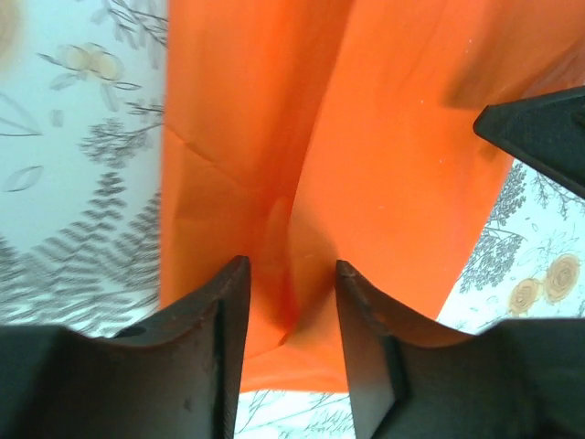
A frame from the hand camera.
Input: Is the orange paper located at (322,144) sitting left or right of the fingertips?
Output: right
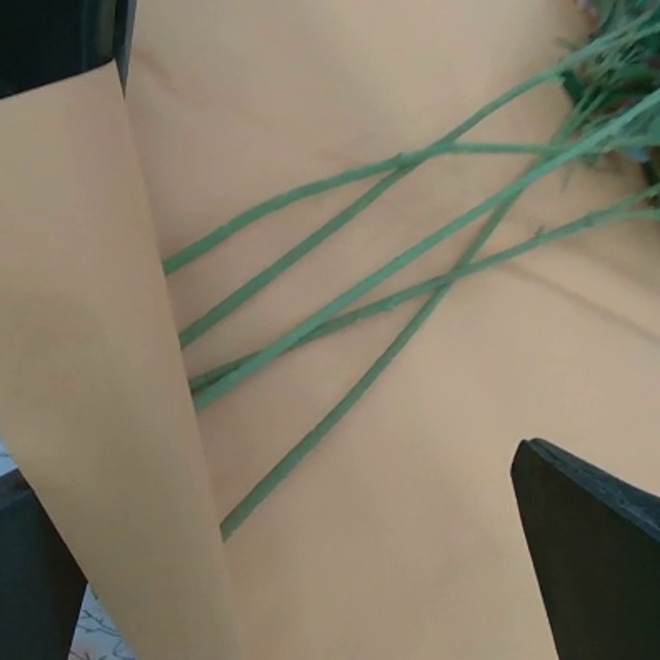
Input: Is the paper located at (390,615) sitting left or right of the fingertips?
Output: right
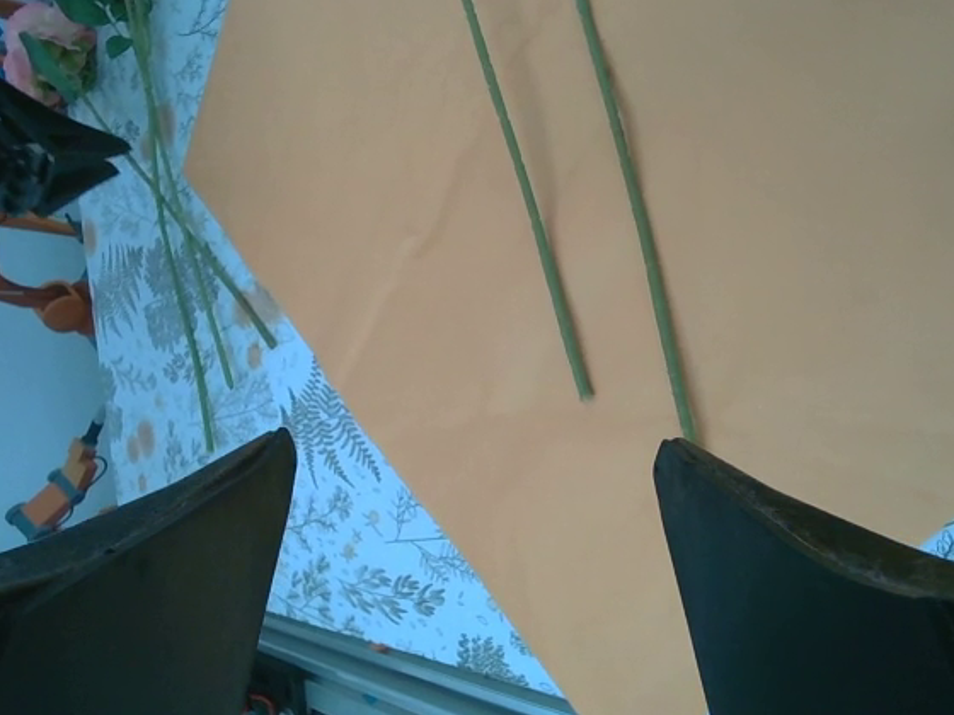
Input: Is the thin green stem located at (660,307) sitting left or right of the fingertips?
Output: right
